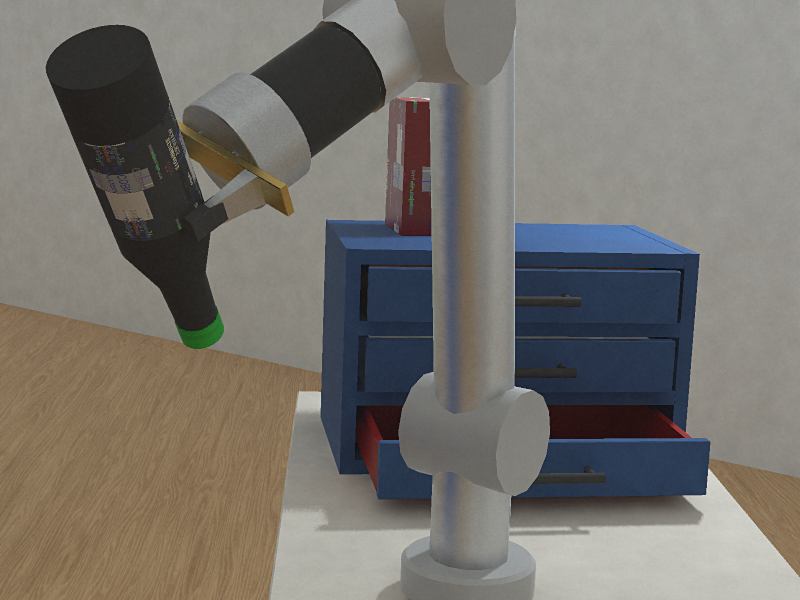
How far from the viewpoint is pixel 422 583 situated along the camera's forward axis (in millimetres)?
1193

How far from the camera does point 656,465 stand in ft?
4.803

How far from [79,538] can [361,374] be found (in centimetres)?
185.1

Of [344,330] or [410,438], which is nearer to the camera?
[410,438]

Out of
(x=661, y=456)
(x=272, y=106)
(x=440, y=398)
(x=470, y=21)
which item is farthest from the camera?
(x=661, y=456)

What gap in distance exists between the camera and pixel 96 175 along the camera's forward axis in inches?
31.61

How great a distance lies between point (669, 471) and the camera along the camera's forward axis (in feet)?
4.815

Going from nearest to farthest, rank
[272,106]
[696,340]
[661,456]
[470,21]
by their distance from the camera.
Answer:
[272,106] → [470,21] → [661,456] → [696,340]

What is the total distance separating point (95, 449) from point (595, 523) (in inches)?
106.75

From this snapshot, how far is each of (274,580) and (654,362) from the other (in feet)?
1.813

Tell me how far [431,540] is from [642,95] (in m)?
3.003

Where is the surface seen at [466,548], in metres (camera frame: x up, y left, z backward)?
(-0.216, -0.058, -1.197)

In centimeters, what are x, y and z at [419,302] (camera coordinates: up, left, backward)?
(-0.3, -2.2, -152.3)

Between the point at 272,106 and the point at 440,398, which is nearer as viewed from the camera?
the point at 272,106

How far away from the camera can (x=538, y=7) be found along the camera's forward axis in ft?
13.771

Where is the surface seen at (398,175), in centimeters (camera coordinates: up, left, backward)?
(14.8, 0.2, -164.0)

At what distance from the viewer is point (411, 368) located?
153.6cm

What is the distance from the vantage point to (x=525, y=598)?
1205mm

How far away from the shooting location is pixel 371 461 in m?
1.494

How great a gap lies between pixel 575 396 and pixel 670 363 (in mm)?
115

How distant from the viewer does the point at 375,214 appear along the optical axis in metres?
4.667

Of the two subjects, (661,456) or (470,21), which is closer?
(470,21)

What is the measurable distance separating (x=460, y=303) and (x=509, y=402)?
0.311 feet
